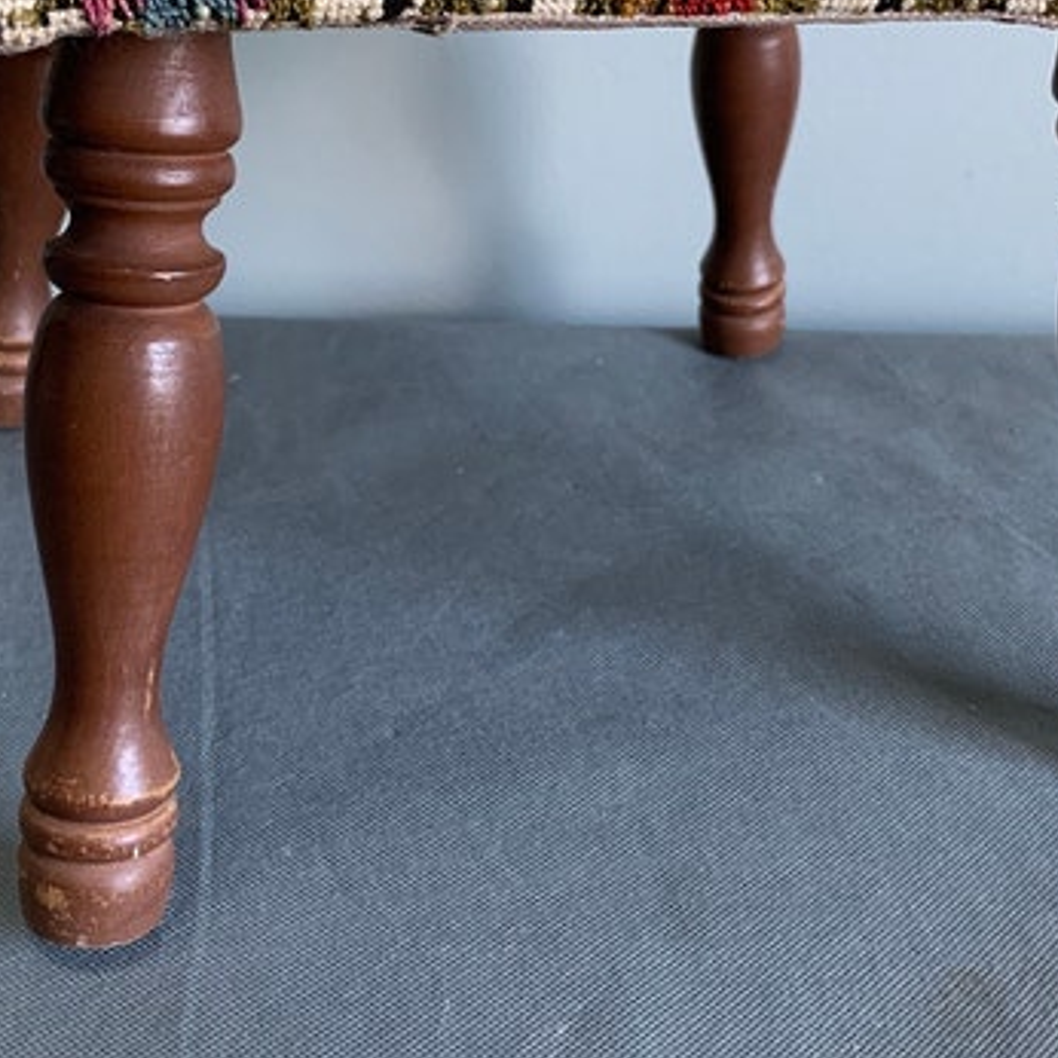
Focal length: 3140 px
how long is the thing, the leg foot located at (123, 463)
(Unit: cm) Roughly is fine. Format: JSON
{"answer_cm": 15}

will need to grip the leg foot located at (123, 463), how wide is it
(Unit: cm) Roughly is fine. Format: JSON
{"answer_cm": 3}

